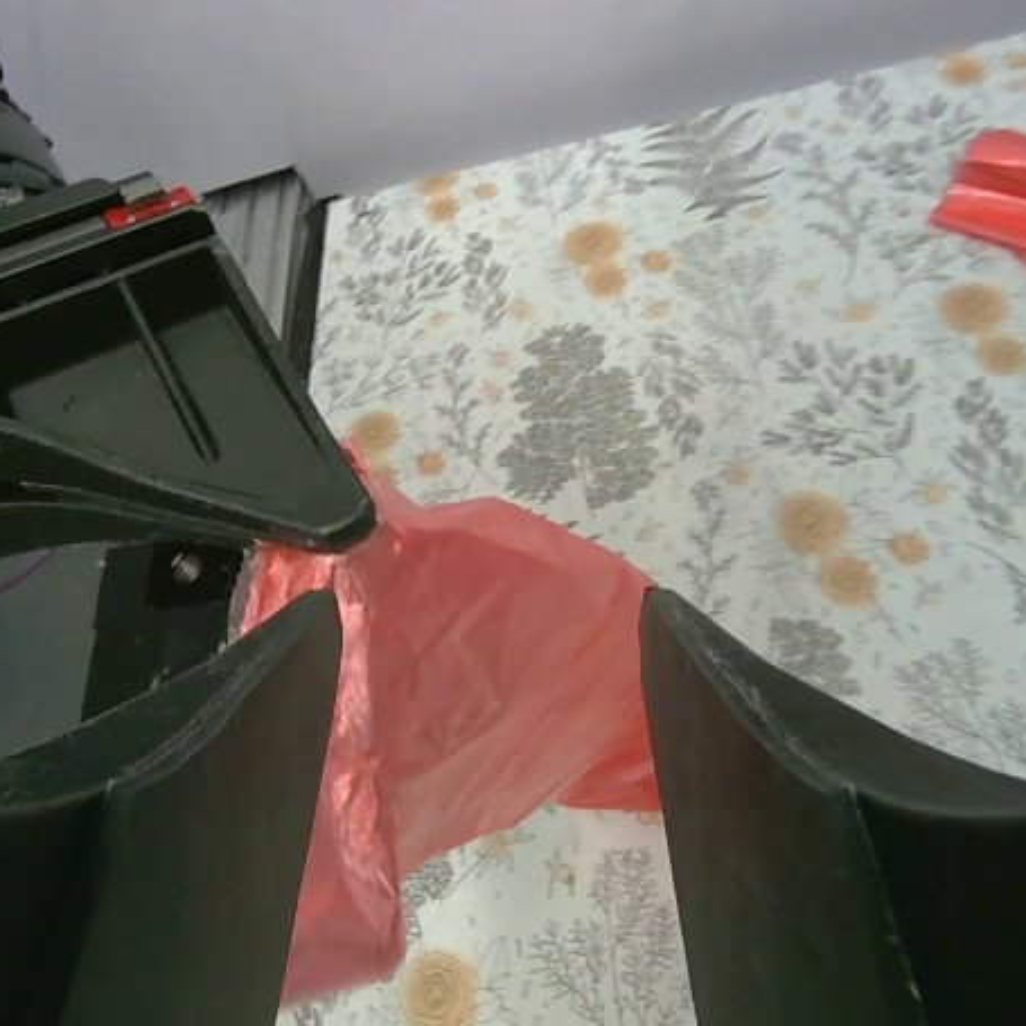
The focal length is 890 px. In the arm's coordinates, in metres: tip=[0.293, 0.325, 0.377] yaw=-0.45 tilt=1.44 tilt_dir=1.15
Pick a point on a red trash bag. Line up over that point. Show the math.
Red trash bag: at (488, 697)
Where the gripper would land: (670, 899)
Error right in the image ≈ -0.013 m
Error up in the image ≈ 0.002 m
Image right, in the arm's axes = (cos(yaw), sin(yaw)) = (cos(-0.45), sin(-0.45)) = (0.900, -0.435)
Image up, in the arm's axes = (-sin(yaw), cos(yaw)) = (0.435, 0.900)
Move = error right * image right + error up * image up = -0.013 * (0.900, -0.435) + 0.002 * (0.435, 0.900) = (-0.011, 0.007) m
New position = tip + move = (0.293, 0.325) + (-0.011, 0.007) = (0.282, 0.332) m
Distance to move = sqrt((-0.011)^2 + 0.007^2) = 0.013 m
Lined up to begin with (within 0.02 m)? 0.013 < 0.02, so yes
